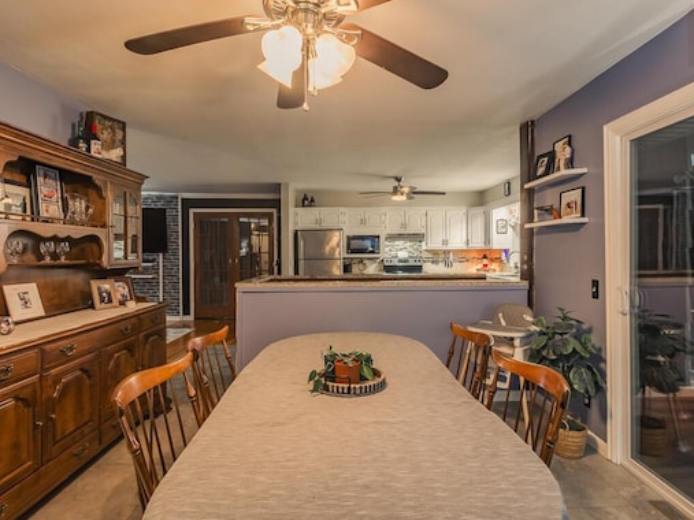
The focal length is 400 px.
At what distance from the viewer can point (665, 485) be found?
2.02 m

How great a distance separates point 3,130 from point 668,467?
386 centimetres

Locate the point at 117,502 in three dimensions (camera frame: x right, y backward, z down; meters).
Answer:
(-1.18, -2.08, 1.25)

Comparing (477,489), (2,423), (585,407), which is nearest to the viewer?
(477,489)

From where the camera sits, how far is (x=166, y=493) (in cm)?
85

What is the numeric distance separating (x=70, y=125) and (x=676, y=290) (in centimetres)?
392

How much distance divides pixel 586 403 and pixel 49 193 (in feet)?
12.1

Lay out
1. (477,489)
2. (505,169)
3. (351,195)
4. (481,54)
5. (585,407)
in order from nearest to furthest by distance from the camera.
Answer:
(477,489)
(481,54)
(585,407)
(505,169)
(351,195)

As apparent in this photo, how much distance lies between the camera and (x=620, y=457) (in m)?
2.33

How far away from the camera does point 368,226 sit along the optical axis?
6860mm

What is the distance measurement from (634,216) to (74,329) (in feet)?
10.6

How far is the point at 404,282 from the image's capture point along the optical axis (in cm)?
335

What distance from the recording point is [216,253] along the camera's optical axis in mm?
7435

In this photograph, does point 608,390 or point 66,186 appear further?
point 66,186

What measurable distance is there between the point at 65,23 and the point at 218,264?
5.69 metres

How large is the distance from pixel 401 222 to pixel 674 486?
17.4ft

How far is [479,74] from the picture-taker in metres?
2.46

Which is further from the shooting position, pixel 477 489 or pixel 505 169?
pixel 505 169

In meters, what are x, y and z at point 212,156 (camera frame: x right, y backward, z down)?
(-1.51, -4.60, -1.16)

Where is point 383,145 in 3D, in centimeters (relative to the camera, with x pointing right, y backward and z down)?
(38, -410, -117)

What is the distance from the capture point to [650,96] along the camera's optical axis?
2.05 meters

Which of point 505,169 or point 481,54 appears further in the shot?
point 505,169

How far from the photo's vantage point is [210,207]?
24.4 feet
